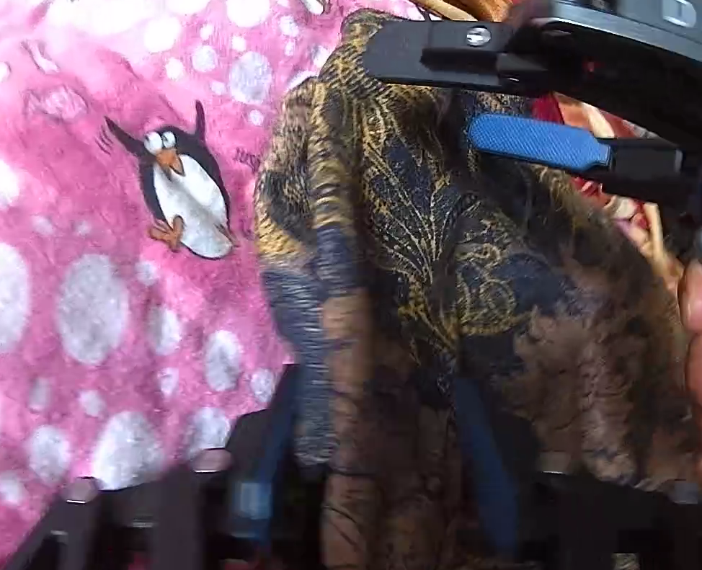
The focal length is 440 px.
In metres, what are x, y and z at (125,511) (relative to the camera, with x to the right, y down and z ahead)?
(-0.045, 0.045, 0.072)

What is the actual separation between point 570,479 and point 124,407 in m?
0.097

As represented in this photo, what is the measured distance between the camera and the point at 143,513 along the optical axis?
71 millimetres

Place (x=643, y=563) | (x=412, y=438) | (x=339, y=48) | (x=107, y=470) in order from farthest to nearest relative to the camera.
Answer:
(x=339, y=48)
(x=412, y=438)
(x=107, y=470)
(x=643, y=563)

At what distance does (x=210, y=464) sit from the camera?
8.4 centimetres

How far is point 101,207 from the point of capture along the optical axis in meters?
0.096

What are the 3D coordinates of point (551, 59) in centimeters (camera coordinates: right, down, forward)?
(3.9, -4.5, 7.4)

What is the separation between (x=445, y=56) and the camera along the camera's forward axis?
0.316ft

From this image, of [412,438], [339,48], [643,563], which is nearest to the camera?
[643,563]

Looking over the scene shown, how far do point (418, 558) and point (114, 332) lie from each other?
0.097 m

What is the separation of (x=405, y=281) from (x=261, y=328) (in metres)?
0.047

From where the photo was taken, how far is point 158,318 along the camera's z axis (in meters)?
0.102

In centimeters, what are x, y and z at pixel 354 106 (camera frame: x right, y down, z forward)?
(0.1, -5.7, 13.4)

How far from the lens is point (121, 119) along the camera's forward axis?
0.362 feet

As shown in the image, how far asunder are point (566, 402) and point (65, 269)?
0.707 ft

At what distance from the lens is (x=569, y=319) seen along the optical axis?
0.679 ft

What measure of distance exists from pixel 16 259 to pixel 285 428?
0.232 feet

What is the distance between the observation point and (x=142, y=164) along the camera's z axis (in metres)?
0.111

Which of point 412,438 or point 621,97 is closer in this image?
point 621,97

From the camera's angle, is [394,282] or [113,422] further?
[394,282]

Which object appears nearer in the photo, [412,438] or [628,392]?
[412,438]

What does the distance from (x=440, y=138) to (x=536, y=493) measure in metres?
0.127

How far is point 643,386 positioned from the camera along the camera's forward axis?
0.843ft
